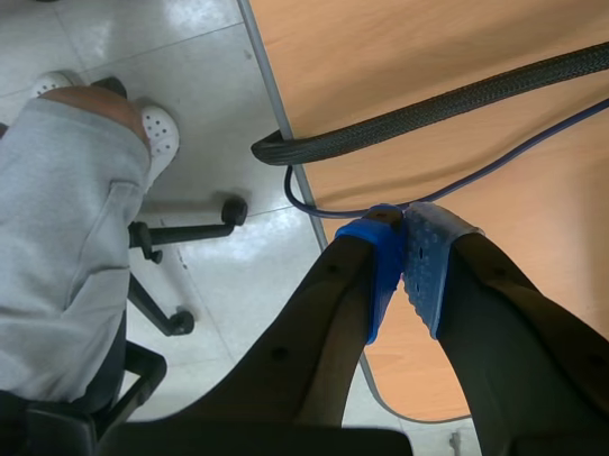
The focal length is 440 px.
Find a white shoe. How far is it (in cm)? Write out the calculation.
Position in the image: (51, 80)
Opposite edges: (31, 88), (67, 76)
Size in pixels = √((67 - 31)² + (88 - 76)²) = 38 px
Real size ≈ 7.9 cm
Distance from the camera = focal length × real size / size in pixels = 440 × 7.9 / 38 = 91.5 cm
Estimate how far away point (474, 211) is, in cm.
32.0
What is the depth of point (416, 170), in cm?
30.7
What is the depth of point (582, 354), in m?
0.067
